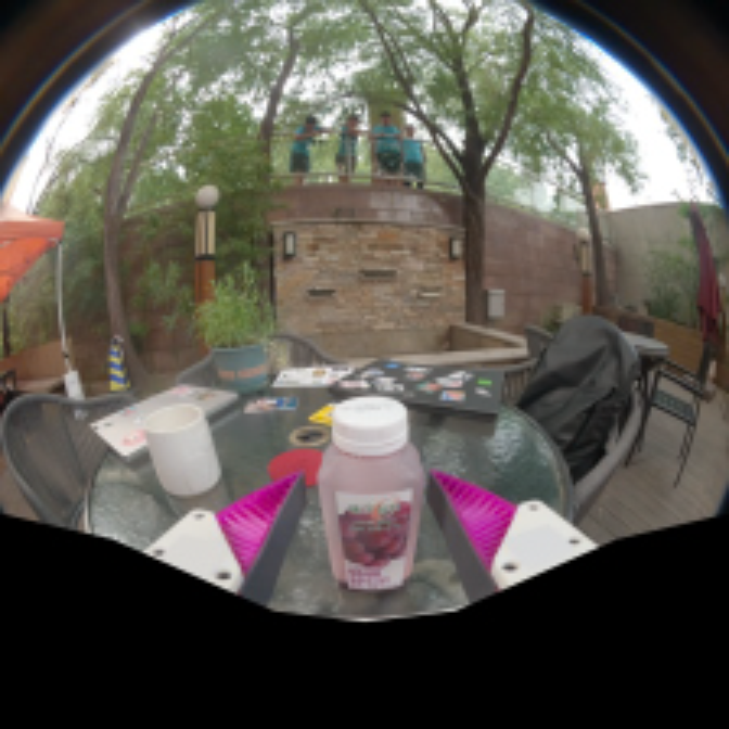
How far from the camera would you say the white cup @ (183, 447) is?
Options: 0.8m | 0.3m | 1.5m | 0.5m
Answer: 0.3m
How far from the camera would you say the stone wall @ (366, 268) is?
Options: 1.6m | 3.4m | 15.1m | 7.1m
Answer: 3.4m
How far from the camera would you say the spot at (187, 265) is?
Options: 1.7m | 2.6m
Answer: 2.6m
How far from the camera would you say the spot at (502, 278) is?
Options: 2.3m | 10.7m | 6.4m | 3.9m
Answer: 3.9m
How far from the camera would you say the spot at (288, 261) is?
Options: 6.7m | 3.1m | 4.6m | 2.1m
Answer: 3.1m
How far from the camera would you say the spot at (167, 369) is?
Options: 2.9m | 5.4m | 9.9m
Answer: 2.9m
what is distance of the spot at (301, 190) to the camera
Options: 6.7m | 14.3m | 3.1m | 1.4m
Answer: 3.1m
